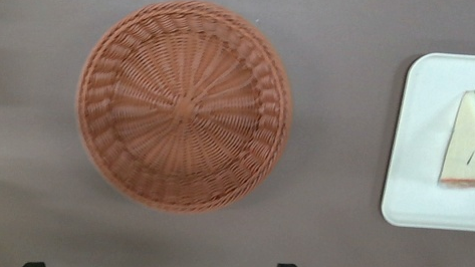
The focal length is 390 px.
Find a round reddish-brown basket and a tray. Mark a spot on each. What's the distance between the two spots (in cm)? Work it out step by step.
Round reddish-brown basket: at (185, 96), depth ≈ 57.0 cm
Tray: at (415, 200), depth ≈ 60.4 cm
Offset in the image plane ≈ 39.1 cm
Depth offset = 60.4 - 57.0 = 3.4 cm
Total distance = √(offset in the image plane² + depth offset²) = √(39.1² + 3.4²) = 39.2 cm
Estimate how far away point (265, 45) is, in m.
0.498
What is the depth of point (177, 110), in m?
0.576
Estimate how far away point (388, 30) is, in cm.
54.6
